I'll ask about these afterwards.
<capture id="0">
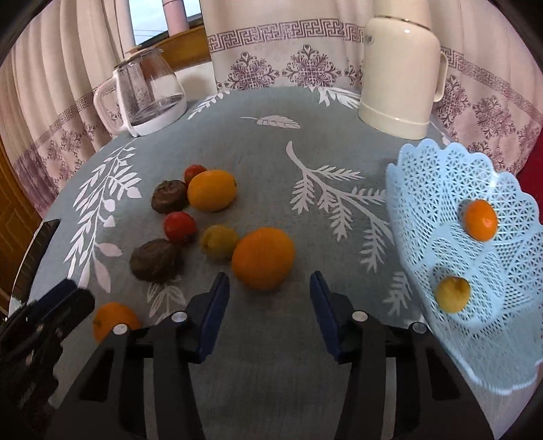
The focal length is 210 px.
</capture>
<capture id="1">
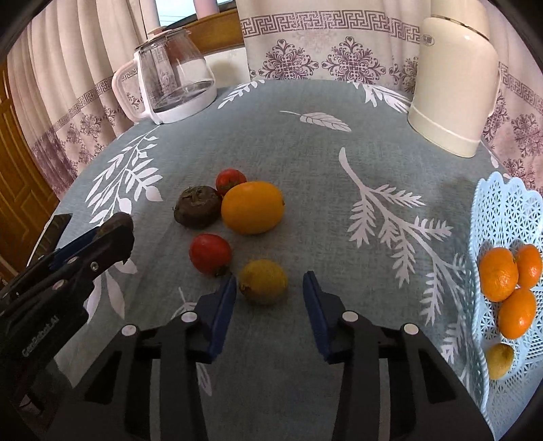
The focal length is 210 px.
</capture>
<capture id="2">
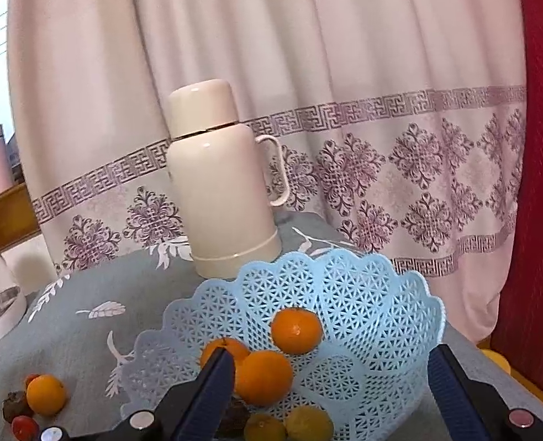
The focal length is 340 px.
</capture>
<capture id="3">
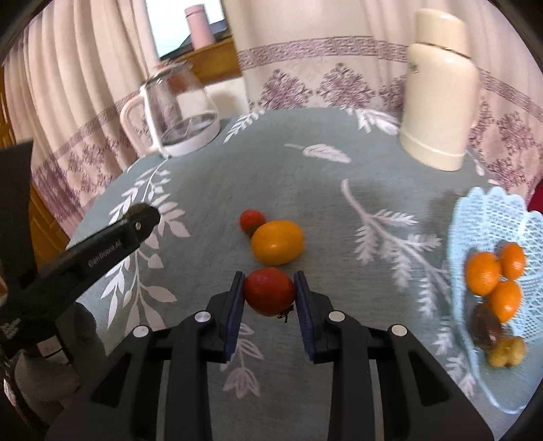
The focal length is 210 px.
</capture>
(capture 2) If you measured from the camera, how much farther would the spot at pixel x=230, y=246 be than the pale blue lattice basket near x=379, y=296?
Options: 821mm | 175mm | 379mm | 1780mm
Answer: 175mm
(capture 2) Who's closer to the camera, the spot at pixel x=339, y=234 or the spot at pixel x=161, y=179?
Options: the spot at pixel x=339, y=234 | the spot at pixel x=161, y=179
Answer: the spot at pixel x=339, y=234
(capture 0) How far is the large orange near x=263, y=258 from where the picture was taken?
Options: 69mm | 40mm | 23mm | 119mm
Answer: 119mm
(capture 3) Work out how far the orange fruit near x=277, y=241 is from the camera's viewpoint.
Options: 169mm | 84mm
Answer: 169mm
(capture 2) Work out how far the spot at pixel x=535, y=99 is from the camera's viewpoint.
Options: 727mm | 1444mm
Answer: 727mm
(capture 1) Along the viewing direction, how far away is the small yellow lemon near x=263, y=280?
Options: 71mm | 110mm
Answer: 110mm
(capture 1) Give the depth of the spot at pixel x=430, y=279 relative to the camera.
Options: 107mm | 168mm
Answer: 107mm
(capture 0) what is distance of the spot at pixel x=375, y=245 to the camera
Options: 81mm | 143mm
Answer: 143mm
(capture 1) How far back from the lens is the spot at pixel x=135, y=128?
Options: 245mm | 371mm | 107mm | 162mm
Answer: 371mm
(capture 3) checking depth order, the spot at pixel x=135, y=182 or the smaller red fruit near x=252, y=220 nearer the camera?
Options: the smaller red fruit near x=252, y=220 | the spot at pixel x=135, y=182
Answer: the smaller red fruit near x=252, y=220
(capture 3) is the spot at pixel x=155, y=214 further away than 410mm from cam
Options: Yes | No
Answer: No
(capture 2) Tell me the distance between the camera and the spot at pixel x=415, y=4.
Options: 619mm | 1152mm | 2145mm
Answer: 619mm
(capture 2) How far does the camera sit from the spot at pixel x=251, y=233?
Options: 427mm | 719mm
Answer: 427mm
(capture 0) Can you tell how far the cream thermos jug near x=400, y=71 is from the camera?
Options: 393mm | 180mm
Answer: 180mm
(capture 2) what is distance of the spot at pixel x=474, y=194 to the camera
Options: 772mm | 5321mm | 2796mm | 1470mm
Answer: 772mm
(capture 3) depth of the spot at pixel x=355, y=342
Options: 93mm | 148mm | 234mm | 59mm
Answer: 59mm
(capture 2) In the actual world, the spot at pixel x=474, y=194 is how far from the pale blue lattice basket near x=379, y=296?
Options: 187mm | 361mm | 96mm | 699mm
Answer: 699mm
